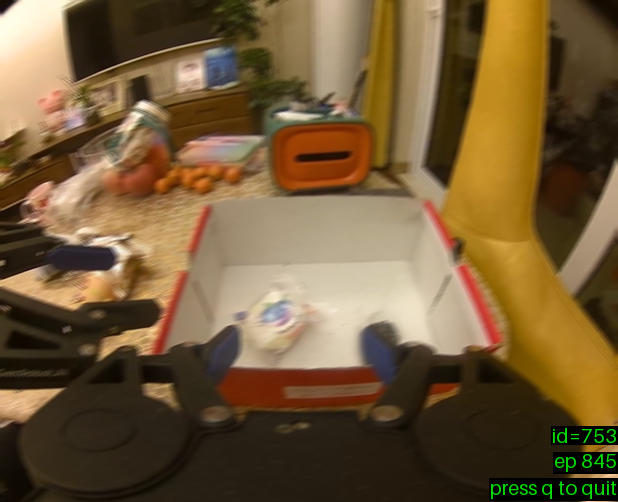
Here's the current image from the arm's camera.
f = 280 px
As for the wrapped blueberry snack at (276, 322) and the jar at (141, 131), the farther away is the jar.
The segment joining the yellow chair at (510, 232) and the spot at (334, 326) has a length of 13.5in.
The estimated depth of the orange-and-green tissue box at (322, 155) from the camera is 19.1in.
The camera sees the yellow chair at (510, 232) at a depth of 15.5in.
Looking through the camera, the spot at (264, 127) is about 20.3in away.
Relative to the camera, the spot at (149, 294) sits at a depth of 14.7in.
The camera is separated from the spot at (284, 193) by 21.8in.
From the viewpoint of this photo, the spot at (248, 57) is 55.5in away.
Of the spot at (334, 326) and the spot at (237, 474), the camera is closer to the spot at (237, 474).
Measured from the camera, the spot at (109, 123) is 52.7in away.
